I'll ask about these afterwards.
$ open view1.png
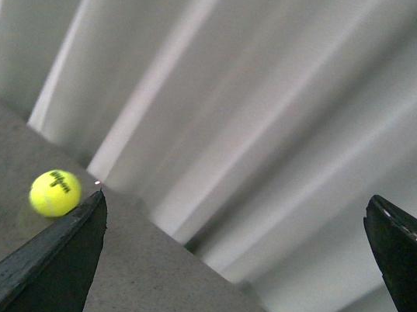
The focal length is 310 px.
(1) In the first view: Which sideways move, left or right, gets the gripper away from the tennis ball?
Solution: right
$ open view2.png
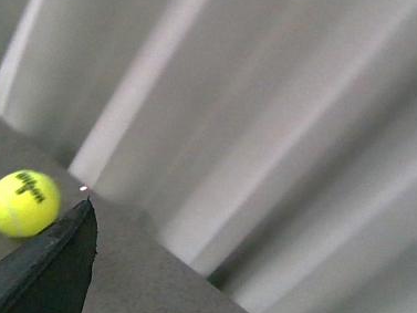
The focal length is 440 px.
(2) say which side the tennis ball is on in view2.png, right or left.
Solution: left
